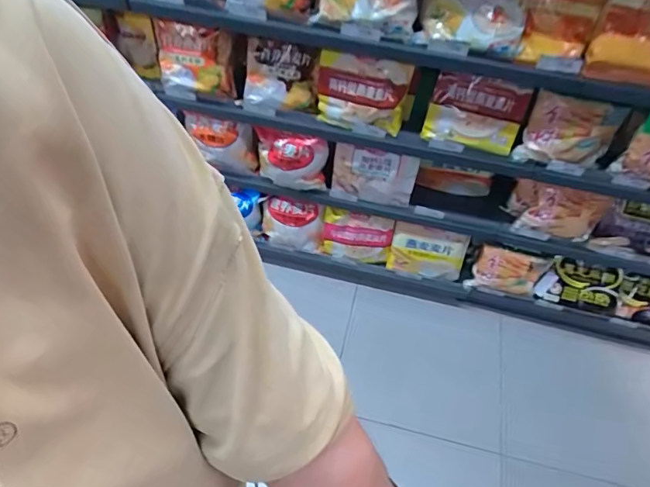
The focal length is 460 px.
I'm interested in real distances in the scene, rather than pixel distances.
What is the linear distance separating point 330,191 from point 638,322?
1.303 meters

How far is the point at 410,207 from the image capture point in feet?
5.440

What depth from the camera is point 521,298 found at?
183.2 cm

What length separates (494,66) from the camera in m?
1.187

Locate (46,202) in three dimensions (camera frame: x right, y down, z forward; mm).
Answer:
(-110, -16, 184)

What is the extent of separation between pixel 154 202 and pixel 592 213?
64.52 inches

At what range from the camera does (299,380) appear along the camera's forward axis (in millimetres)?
311

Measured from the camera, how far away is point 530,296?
1810 millimetres

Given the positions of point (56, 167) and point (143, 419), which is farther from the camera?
point (143, 419)

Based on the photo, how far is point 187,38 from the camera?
1367mm

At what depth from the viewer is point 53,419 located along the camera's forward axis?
0.720 feet

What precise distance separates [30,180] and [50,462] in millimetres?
140

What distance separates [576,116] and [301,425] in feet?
4.202

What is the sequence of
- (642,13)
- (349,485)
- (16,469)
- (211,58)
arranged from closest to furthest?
(16,469), (349,485), (642,13), (211,58)

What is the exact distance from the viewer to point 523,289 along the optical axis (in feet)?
5.863

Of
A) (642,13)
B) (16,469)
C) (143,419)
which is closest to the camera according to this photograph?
(16,469)

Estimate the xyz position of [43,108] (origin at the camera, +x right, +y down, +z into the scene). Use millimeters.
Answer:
(-107, -51, 176)

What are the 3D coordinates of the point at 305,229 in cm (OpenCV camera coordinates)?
(-7.7, -5.8, 185.6)

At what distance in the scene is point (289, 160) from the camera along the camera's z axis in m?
1.571

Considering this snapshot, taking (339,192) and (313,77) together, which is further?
(339,192)

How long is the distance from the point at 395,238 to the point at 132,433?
5.502 feet

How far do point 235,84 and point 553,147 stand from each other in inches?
39.17

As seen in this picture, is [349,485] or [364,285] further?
[364,285]
